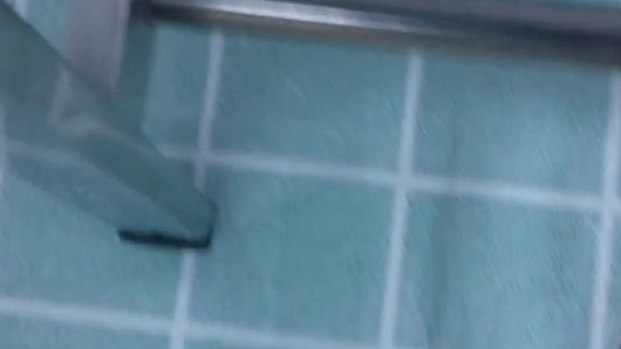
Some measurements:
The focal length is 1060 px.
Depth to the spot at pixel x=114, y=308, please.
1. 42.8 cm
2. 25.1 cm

2. 25.1 cm

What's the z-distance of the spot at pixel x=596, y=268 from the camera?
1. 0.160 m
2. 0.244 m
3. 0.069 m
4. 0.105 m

2. 0.244 m

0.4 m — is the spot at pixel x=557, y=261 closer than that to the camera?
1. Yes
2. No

1. Yes

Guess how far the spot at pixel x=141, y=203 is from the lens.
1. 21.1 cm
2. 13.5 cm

1. 21.1 cm

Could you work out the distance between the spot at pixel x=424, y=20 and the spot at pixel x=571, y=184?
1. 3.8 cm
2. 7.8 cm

2. 7.8 cm

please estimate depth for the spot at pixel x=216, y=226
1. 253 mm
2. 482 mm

1. 253 mm

